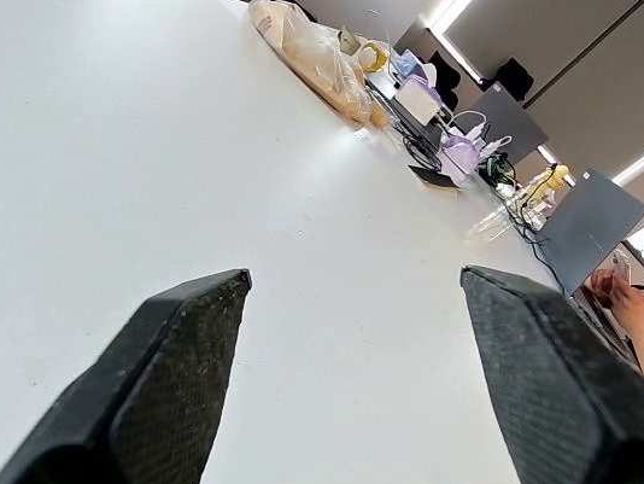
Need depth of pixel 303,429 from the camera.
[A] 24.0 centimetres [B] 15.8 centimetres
B
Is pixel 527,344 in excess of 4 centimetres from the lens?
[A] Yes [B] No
A
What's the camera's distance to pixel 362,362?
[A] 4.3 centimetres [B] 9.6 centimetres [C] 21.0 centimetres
C
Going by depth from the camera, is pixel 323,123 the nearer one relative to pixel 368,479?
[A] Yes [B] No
B
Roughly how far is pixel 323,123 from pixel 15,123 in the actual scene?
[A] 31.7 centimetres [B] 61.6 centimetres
A
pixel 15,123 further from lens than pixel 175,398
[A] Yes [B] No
A
